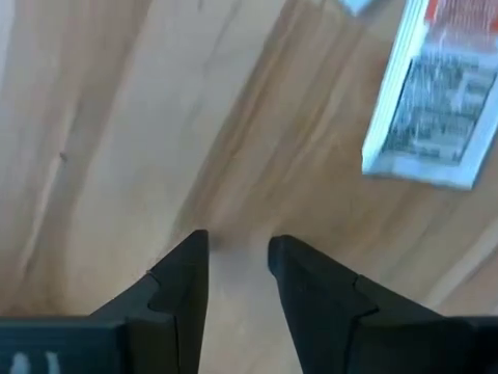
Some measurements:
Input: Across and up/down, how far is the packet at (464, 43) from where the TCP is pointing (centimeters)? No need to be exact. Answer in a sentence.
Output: Centering the claw on the packet at (464, 43) means moving it 5 cm to the right and 6 cm up.
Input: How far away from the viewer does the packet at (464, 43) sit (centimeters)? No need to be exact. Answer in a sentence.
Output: The packet at (464, 43) lies at roughly 8 cm from the camera.
